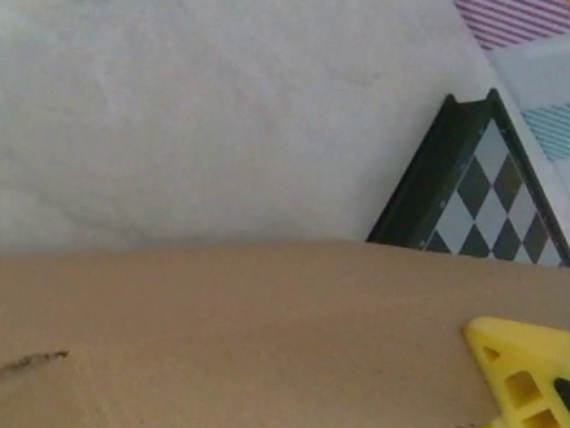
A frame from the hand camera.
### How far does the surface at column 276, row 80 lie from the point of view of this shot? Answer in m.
Estimated at 0.428 m.

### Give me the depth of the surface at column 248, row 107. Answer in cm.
41.0 cm or so.

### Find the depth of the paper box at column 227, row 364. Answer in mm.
Somewhere near 148 mm.

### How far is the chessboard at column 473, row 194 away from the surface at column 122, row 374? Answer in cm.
About 44.8 cm, straight-line.

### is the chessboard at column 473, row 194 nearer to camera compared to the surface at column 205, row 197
No.

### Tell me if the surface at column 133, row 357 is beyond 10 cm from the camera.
Yes.

